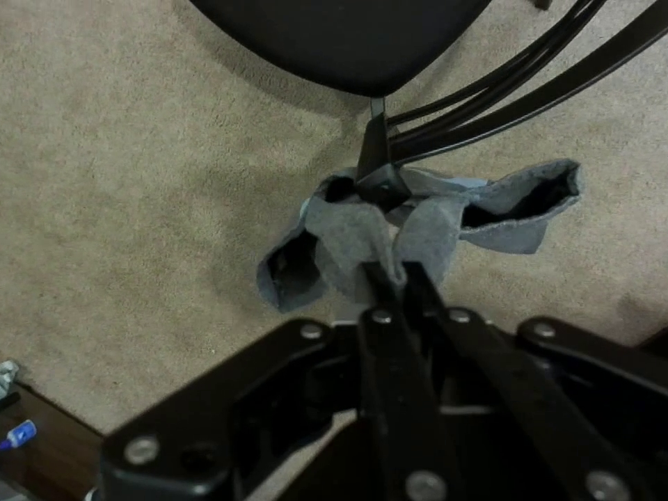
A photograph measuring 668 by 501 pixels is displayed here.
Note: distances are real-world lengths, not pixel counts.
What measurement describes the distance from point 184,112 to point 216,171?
16.5 centimetres

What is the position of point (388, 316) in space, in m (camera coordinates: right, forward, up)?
(0.014, 0.130, -0.017)

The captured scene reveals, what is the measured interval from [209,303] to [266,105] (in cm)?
51.7

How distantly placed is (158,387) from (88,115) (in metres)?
0.746

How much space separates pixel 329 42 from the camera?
0.687m

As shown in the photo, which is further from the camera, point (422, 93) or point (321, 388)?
point (422, 93)

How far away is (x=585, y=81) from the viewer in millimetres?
290

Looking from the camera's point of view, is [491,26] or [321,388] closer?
[321,388]

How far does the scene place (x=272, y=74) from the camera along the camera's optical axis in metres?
1.177

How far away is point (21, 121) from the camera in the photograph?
1322 millimetres

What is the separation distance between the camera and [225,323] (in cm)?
130.6

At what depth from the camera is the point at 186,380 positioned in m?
1.356

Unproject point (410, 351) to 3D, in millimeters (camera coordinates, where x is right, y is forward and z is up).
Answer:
(16, 109, -21)

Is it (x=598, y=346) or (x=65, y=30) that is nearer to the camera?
(x=598, y=346)

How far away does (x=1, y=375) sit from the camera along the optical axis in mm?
1422

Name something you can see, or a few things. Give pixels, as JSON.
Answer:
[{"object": "grey strap", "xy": [348, 234]}]

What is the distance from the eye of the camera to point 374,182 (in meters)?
0.293

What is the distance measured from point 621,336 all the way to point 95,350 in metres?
1.311
